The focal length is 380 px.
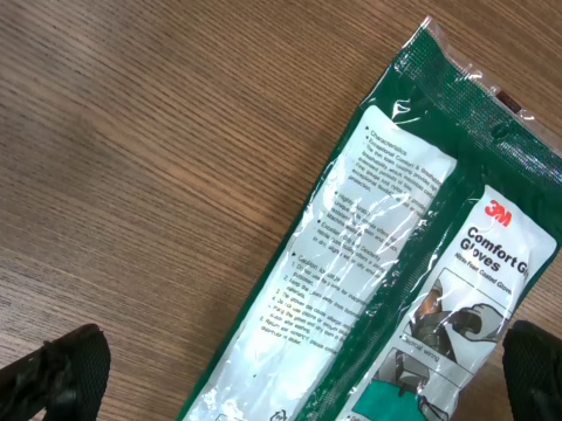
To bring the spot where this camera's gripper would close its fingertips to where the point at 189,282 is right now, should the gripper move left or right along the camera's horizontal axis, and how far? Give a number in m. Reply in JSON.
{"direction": "left", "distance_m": 0.048}

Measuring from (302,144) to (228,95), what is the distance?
0.04m

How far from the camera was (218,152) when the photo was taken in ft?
0.58

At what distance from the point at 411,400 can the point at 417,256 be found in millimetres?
75

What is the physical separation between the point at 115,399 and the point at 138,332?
34mm

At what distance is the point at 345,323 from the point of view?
0.591 ft

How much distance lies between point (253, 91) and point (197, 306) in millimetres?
105

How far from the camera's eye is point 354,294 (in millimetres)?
179

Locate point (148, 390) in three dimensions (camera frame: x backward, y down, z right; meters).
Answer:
(-0.183, 0.085, -0.063)

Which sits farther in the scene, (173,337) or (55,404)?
(173,337)

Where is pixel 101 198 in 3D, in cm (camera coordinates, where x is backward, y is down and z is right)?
(-17.3, -0.5, -7.9)

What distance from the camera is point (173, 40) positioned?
0.17 meters

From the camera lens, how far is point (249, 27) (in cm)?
17.6

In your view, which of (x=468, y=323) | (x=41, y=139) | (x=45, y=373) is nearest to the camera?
(x=45, y=373)

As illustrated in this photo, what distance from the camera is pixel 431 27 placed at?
18.4cm

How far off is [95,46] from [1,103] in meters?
0.04

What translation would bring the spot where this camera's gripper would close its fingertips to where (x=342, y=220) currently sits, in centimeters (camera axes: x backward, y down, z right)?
(-8.0, -2.9, 2.3)

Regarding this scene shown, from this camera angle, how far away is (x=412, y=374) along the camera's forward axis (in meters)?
0.19

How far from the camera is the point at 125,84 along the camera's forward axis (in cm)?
17.1

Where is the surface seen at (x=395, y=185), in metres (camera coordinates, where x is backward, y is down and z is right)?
(-0.177, -0.012, 0.054)

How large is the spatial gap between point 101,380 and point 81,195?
102 mm

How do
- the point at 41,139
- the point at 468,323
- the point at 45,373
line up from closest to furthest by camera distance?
the point at 45,373 < the point at 41,139 < the point at 468,323

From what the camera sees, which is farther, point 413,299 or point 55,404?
point 413,299

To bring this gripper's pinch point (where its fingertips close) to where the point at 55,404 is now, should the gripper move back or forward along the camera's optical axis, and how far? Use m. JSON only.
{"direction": "back", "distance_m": 0.017}

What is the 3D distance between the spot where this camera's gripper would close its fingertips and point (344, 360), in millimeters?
100

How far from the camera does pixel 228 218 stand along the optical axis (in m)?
0.18
